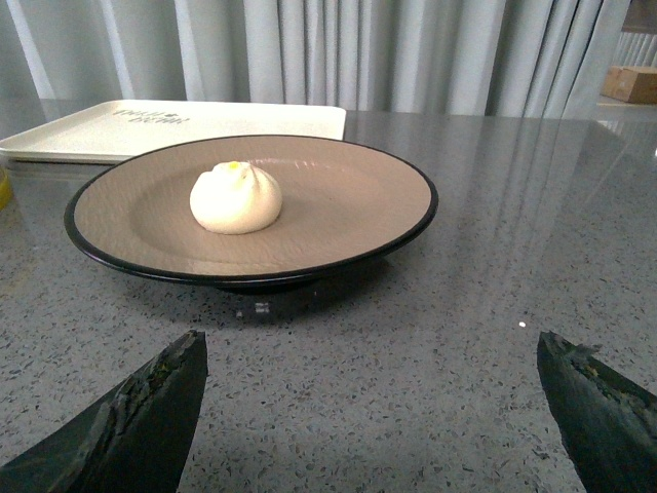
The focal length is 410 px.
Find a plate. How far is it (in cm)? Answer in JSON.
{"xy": [356, 202], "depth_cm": 29.1}
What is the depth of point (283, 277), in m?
0.172
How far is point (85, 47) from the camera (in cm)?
71.1
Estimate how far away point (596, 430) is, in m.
0.080
